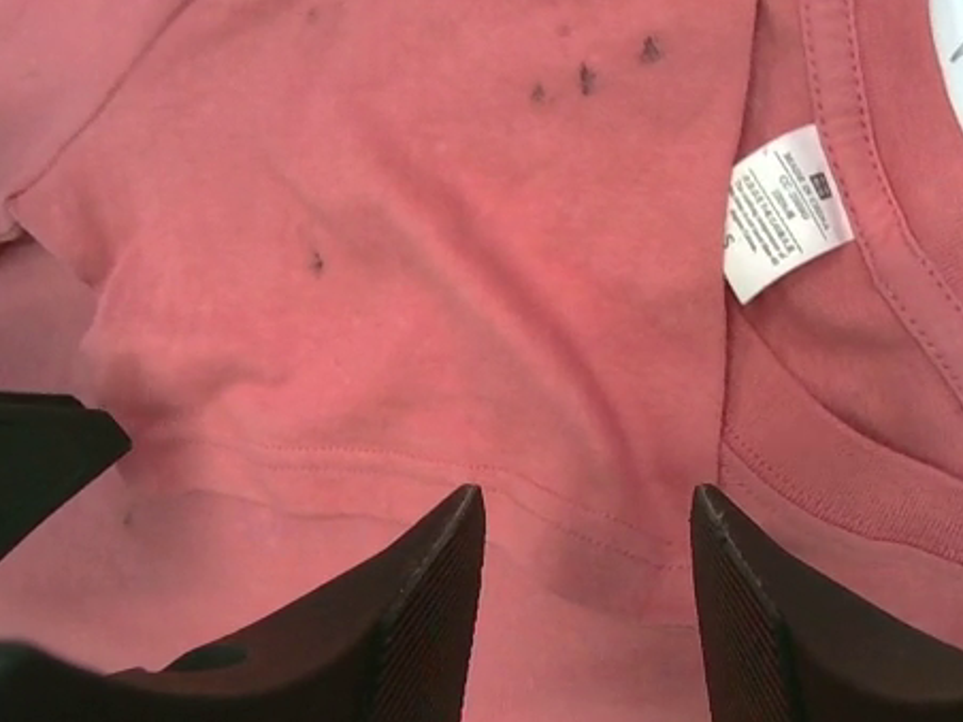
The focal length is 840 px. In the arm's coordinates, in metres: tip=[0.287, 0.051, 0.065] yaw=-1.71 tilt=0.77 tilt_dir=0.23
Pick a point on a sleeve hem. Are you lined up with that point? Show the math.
Sleeve hem: at (616, 527)
Spot straight below the gripper: (659, 446)
Error right in the image ~ -0.010 m
Error up in the image ~ -0.020 m
Image right, in the arm's axes = (cos(yaw), sin(yaw)) = (cos(-1.71), sin(-1.71)) = (-0.139, -0.990)
Image up, in the arm's axes = (-sin(yaw), cos(yaw)) = (0.990, -0.139)
Move = error right * image right + error up * image up = -0.010 * (-0.139, -0.990) + (-0.020) * (0.990, -0.139) = (-0.018, 0.013) m
Goal = tip + move = (0.287, 0.051) + (-0.018, 0.013) = (0.269, 0.064) m
Distance to move = sqrt((-0.018)**2 + 0.013**2) = 0.022 m
Lined up (within 0.02 m)? 0.022 >= 0.02, so no
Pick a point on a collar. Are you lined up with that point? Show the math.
Collar: at (936, 369)
Spot straight below the gripper: (659, 446)
Error right in the image ~ 0.059 m
Error up in the image ~ 0.020 m
Image right, in the arm's axes = (cos(yaw), sin(yaw)) = (cos(-1.71), sin(-1.71)) = (-0.139, -0.990)
Image up, in the arm's axes = (-sin(yaw), cos(yaw)) = (0.990, -0.139)
Move = error right * image right + error up * image up = 0.059 * (-0.139, -0.990) + 0.020 * (0.990, -0.139) = (0.012, -0.061) m
Goal = tip + move = (0.287, 0.051) + (0.012, -0.061) = (0.299, -0.010) m
Distance to move = sqrt(0.012**2 + (-0.061)**2) = 0.062 m
Lined up (within 0.02 m)? 0.062 >= 0.02, so no
